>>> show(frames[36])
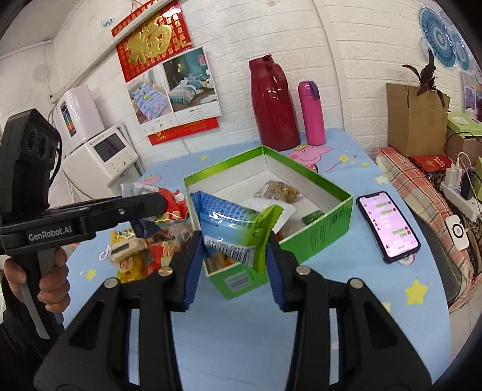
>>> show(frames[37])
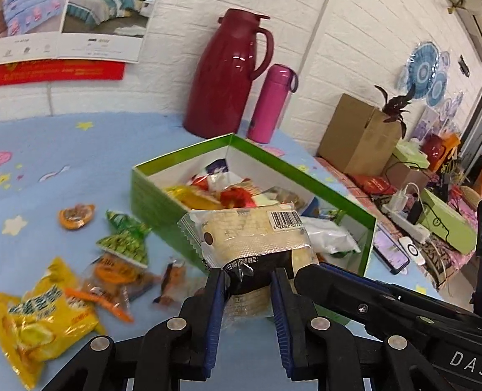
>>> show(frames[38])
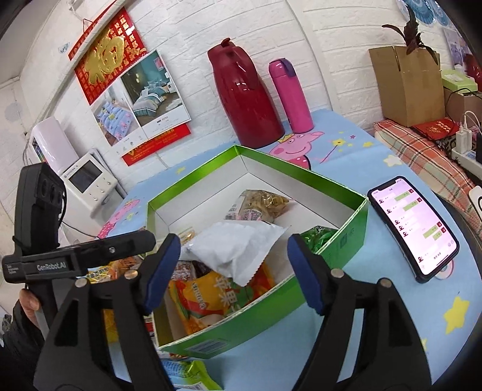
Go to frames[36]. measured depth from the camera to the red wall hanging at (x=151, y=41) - 52.1 centimetres.
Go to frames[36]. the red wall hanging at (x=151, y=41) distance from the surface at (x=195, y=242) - 82.2 centimetres.
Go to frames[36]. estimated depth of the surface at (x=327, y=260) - 22.1 centimetres.
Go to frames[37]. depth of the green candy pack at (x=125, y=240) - 24.1 centimetres.
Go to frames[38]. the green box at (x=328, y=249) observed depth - 11.8 centimetres.
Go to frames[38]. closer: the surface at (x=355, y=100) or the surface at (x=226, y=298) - The surface at (x=226, y=298).
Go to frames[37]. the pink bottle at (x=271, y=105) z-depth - 57.4 centimetres.
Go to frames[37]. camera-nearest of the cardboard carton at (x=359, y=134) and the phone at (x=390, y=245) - The phone.
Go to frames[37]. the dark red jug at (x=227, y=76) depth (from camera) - 50.2 centimetres.
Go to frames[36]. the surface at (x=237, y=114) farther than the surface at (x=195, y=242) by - 56.3 centimetres.
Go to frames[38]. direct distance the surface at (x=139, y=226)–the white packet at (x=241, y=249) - 37.8 centimetres.
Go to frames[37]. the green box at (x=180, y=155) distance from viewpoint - 34.7 centimetres.
